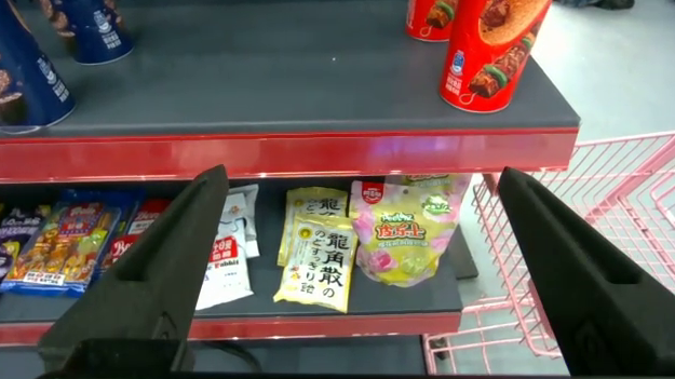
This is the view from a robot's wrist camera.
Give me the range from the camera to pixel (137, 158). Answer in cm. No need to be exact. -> The camera is separated from pixel (137, 158) by 32cm.
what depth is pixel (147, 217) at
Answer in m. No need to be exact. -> Pixel (147, 217) sits 0.74m from the camera.
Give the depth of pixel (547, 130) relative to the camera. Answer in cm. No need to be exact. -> From the viewpoint of this photo, pixel (547, 130) is 32cm away.
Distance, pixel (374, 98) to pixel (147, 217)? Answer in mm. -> A string stretched from pixel (374, 98) to pixel (147, 217) would measure 612mm.
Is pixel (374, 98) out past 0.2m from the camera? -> Yes.
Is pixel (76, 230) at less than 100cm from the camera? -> Yes.
